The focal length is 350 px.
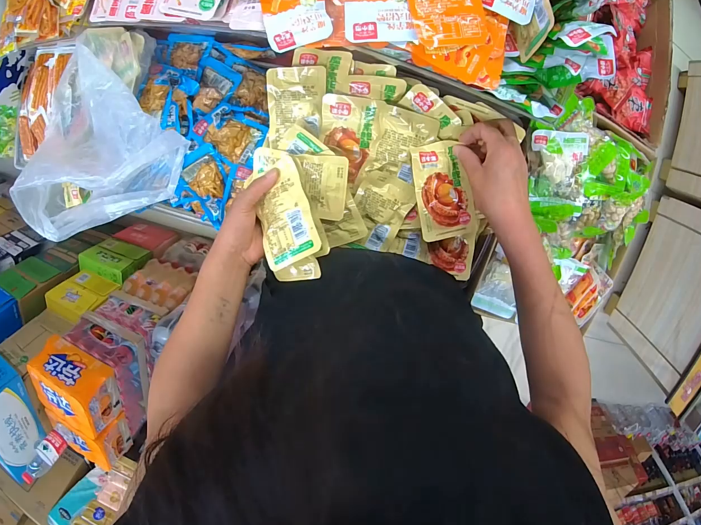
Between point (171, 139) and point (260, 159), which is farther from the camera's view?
point (260, 159)

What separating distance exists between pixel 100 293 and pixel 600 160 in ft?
4.305

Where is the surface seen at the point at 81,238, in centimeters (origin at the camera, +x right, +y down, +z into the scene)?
(-116.1, -10.0, 115.4)

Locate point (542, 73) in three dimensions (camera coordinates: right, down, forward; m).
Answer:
(0.214, -0.210, 0.297)

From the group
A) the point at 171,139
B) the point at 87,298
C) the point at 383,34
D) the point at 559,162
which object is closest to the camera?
the point at 383,34

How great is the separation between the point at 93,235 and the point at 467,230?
1.474 m

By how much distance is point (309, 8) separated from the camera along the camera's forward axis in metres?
0.260

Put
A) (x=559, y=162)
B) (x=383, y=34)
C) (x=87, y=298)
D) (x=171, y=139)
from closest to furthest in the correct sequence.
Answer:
1. (x=383, y=34)
2. (x=171, y=139)
3. (x=559, y=162)
4. (x=87, y=298)

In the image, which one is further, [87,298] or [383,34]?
[87,298]

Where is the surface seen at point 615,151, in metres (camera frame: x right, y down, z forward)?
(0.349, -0.145, 0.337)

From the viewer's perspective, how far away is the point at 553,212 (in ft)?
1.301

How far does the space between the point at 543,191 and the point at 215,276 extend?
424 millimetres

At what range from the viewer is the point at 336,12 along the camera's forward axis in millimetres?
271

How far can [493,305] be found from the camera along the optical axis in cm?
48.4

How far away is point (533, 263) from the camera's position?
312 millimetres

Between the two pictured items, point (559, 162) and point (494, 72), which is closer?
point (494, 72)

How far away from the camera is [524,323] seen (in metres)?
0.341

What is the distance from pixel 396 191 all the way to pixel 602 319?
154.9cm

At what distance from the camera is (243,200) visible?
1.237 ft

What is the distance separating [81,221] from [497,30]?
528mm

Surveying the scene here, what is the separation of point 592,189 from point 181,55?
0.574 metres

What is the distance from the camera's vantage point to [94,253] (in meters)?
1.051

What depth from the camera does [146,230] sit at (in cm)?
134.1
